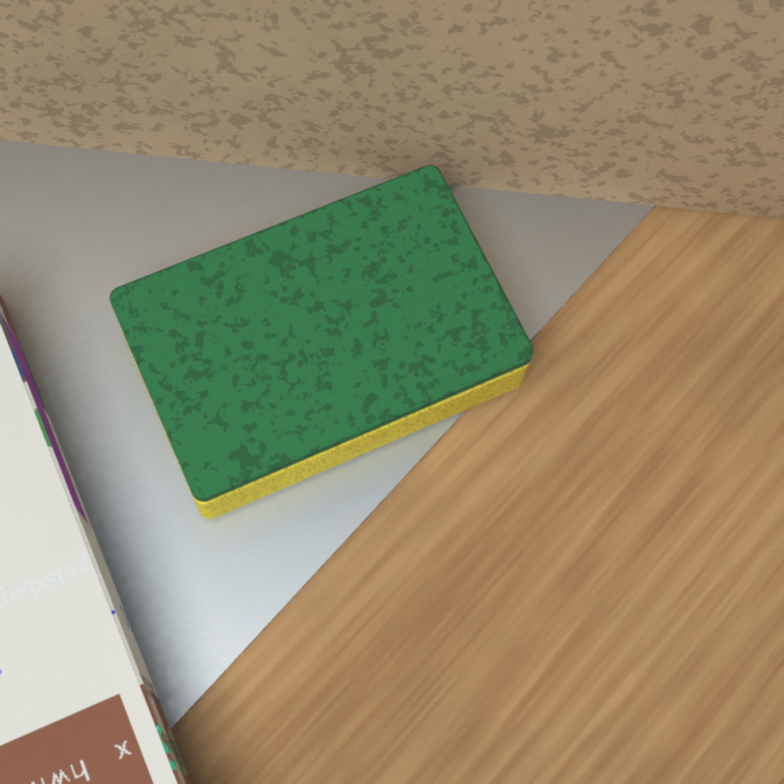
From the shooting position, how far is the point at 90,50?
15.22 inches

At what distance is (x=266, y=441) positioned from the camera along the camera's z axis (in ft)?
1.26

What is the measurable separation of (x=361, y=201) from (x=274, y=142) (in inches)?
1.53

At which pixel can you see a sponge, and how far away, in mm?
(321,339), 394 mm

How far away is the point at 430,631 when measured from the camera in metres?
0.40

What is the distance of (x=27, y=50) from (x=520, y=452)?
18.7 centimetres

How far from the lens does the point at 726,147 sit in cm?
40.4

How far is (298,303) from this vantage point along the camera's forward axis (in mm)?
397

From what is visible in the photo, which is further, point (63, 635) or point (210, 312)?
point (210, 312)

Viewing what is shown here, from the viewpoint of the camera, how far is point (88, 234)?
43.1 centimetres

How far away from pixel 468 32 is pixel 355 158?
0.262ft

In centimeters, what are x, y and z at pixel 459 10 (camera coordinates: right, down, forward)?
(1.7, -9.9, 35.3)

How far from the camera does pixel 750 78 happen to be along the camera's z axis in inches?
14.57

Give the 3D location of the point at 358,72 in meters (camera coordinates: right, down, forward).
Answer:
(-0.009, -0.091, 0.385)

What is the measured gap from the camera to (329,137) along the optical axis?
1.380 ft

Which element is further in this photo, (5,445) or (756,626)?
(756,626)

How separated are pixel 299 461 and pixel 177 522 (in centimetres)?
4.5

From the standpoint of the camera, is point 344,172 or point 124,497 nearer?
point 124,497
